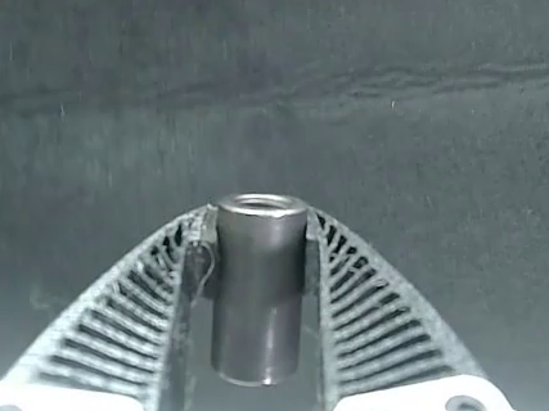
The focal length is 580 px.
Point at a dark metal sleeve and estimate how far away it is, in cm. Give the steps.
Position in the image: (260, 226)
Opposite edges: (219, 288), (302, 291)
Apparent span = √((302 - 219)² + (291 - 288)²) = 83 px
True span ≈ 1.8 cm
Depth = focal length · true span / apparent span = 580 · 1.8 / 83 = 12.6 cm
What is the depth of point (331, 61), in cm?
32.9
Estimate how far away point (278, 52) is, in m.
0.324
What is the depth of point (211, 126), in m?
0.305
